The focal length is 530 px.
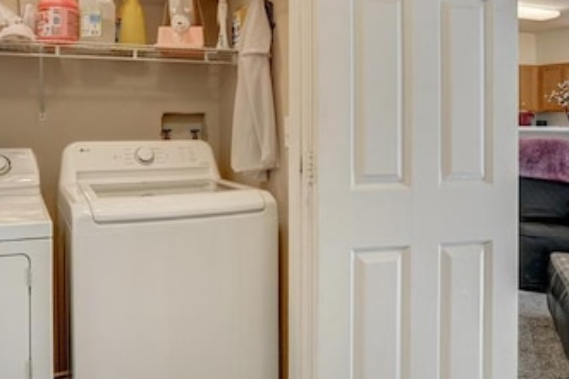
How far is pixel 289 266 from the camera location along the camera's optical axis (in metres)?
1.79

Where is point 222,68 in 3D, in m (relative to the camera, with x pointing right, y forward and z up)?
(-0.31, 2.56, 0.61)

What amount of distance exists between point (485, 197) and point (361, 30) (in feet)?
2.21

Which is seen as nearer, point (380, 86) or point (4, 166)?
point (380, 86)

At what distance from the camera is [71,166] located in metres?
2.02

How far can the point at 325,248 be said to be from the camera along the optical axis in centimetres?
162

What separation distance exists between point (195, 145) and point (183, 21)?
0.55m

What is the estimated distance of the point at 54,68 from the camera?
2.24m

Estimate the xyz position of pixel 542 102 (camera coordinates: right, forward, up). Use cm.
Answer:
(367, 786, 129)

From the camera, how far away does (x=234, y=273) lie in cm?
181

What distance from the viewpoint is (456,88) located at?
1.69 metres

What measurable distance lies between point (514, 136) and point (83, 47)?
1615 mm

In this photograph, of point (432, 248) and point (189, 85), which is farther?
point (189, 85)

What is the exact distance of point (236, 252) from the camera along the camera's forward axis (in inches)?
71.3

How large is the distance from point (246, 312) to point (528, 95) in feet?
24.1

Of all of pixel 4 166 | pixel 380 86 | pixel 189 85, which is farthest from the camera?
pixel 189 85

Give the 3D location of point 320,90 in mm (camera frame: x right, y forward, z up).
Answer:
(104, 1556, 298)

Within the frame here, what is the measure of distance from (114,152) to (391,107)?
1137mm

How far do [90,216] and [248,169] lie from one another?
2.19 ft

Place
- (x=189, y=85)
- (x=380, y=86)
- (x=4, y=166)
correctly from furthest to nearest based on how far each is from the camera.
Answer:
(x=189, y=85) → (x=4, y=166) → (x=380, y=86)

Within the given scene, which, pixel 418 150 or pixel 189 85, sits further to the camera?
pixel 189 85

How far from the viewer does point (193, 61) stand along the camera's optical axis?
7.92 ft

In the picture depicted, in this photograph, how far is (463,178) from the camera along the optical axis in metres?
1.75
